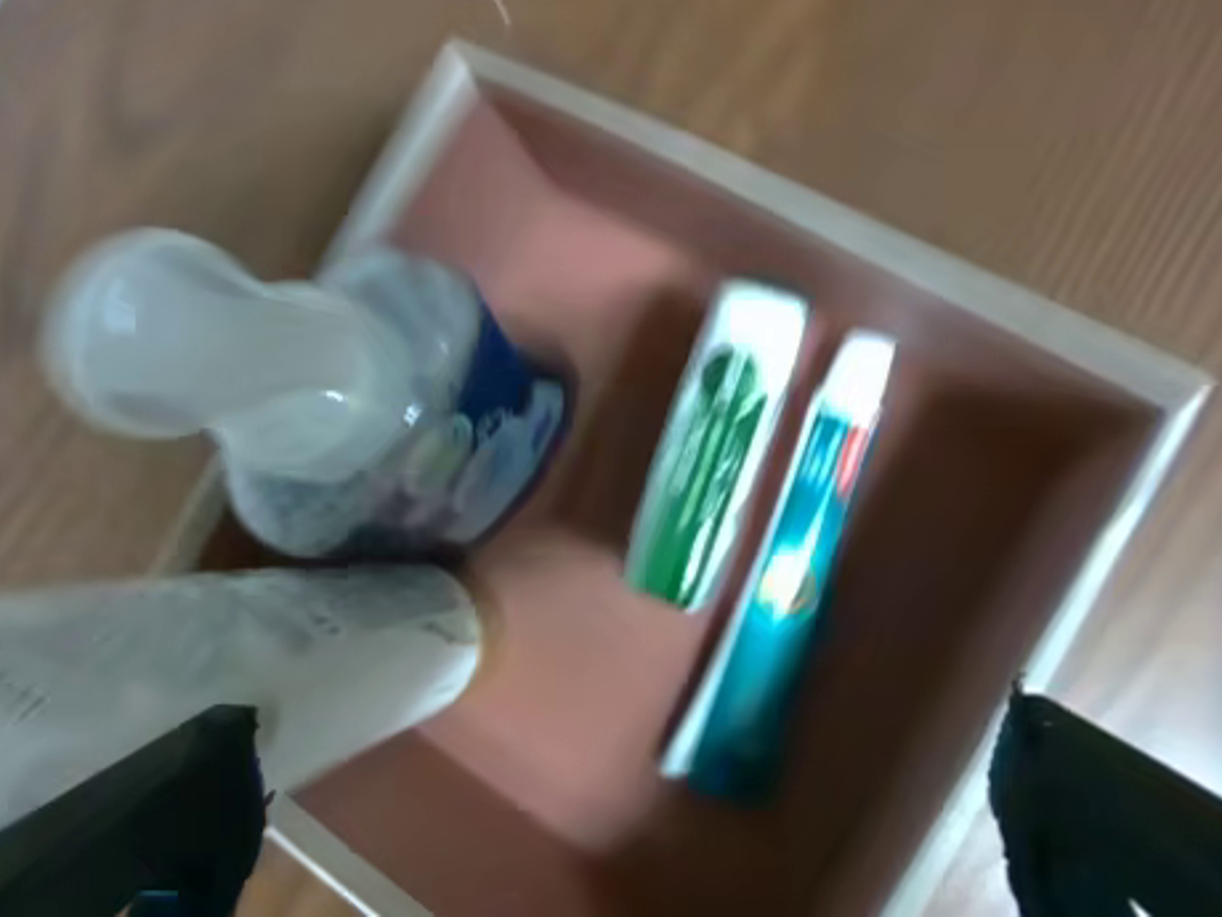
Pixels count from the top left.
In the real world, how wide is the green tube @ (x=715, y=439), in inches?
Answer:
1.0 inches
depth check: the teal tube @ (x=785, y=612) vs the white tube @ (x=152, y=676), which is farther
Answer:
The teal tube
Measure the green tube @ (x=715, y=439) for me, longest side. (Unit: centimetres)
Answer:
8.6 centimetres
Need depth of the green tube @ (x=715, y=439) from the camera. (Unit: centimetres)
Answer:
22.7 centimetres
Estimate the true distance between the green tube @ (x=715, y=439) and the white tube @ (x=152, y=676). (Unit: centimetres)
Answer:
13.9 centimetres
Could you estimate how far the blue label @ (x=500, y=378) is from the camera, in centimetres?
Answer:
22.5 centimetres
